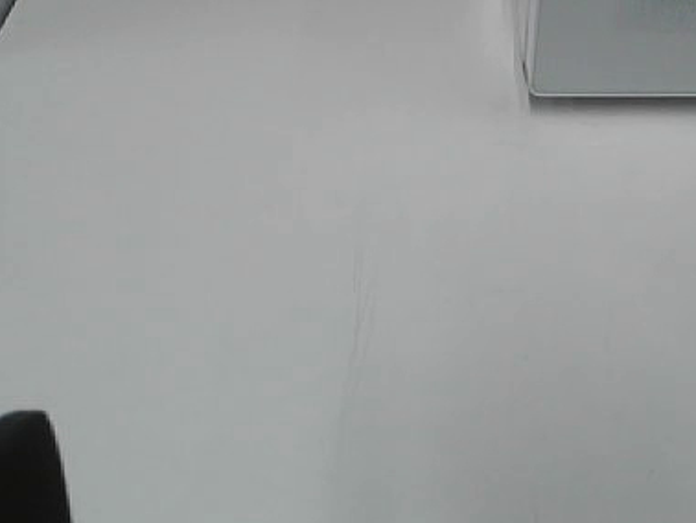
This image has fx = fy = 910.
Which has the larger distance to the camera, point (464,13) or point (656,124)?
point (464,13)
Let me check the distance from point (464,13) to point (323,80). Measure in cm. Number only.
12.0
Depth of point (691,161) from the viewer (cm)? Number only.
50.9
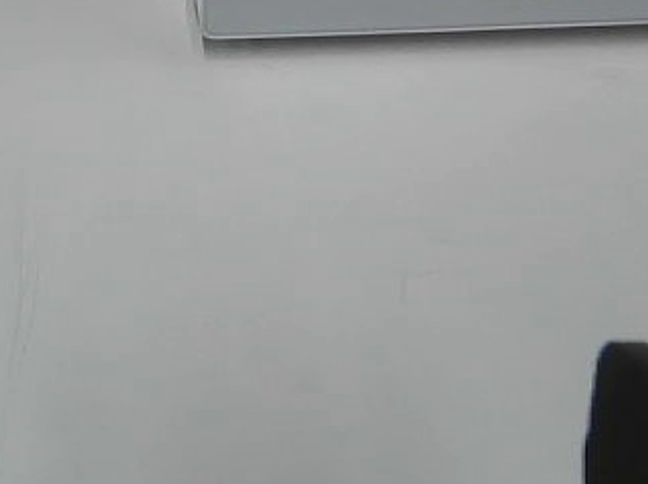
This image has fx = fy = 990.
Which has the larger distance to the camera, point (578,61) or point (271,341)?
point (578,61)
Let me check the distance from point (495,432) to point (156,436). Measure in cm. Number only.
13.7
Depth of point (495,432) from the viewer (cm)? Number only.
42.0
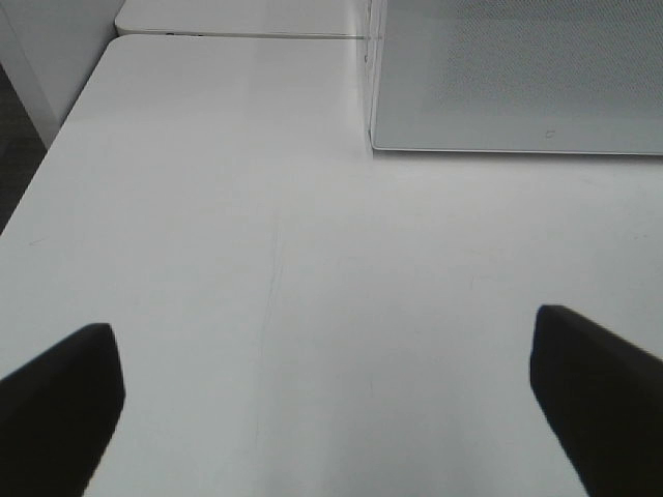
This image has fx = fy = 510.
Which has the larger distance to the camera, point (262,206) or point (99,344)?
point (262,206)
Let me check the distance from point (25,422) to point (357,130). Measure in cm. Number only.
51.0
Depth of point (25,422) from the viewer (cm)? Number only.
8.6
